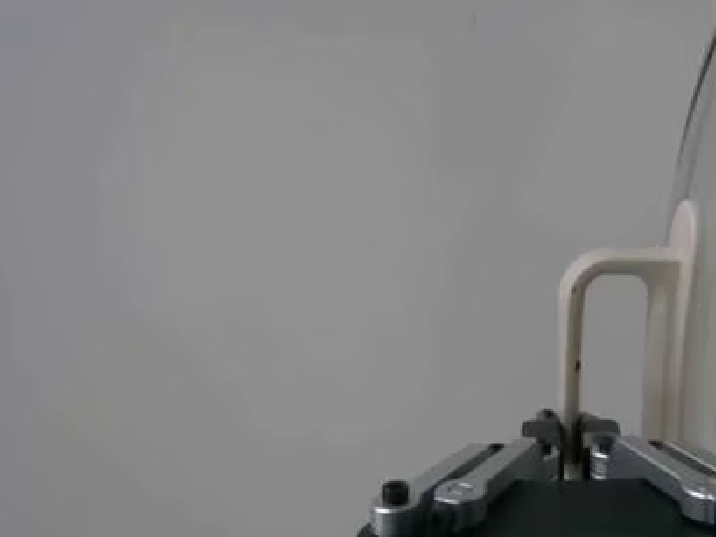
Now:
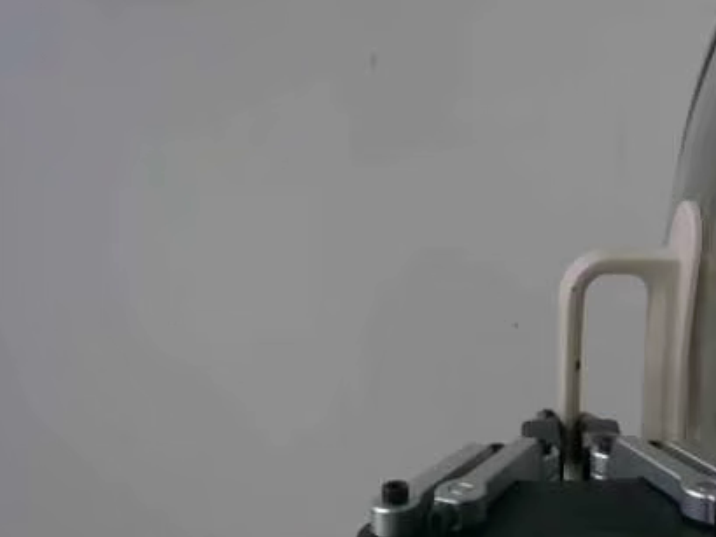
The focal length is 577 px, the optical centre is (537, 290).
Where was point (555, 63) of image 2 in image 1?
[656, 44]
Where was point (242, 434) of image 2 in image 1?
[295, 372]
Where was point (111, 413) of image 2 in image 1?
[168, 337]
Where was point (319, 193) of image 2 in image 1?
[406, 143]
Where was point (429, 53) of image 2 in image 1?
[534, 19]
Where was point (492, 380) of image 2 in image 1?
[551, 347]
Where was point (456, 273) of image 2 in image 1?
[529, 238]
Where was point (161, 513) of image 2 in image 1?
[205, 441]
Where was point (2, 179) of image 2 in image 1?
[95, 95]
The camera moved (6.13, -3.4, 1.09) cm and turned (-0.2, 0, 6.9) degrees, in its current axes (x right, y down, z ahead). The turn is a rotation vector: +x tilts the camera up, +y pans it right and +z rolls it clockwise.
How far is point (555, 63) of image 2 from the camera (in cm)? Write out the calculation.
Same point in image 1: (656, 44)
Lens distortion: small
With the camera's turn undone = (656, 44) rotated by (0.2, 0, -6.9) degrees = (626, 29)
Shift in x = 626 − 555 = 71 px
Pixels from centre = 626 − 537 = 89 px
Depth = (focal length × move right − pixels from centre × move ahead) / shift = (577 × 6.13 − 89 × 1.09) / 71 = (3537.01 − 97.01) / 71 = 3440 / 71 = 48.5 cm
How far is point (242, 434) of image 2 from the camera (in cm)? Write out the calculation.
Same point in image 1: (295, 372)
Lens distortion: small
With the camera's turn undone = (295, 372) rotated by (0.2, 0, -6.9) degrees = (307, 398)
Shift in x = 307 − 242 = 65 px
Pixels from centre = 307 − 537 = -230 px
Depth = (focal length × move right − pixels from centre × move ahead) / shift = (577 × 6.13 − (-230) × 1.09) / 65 = (3537.01 − (-250.7)) / 65 = 3787.71 / 65 = 58.3 cm
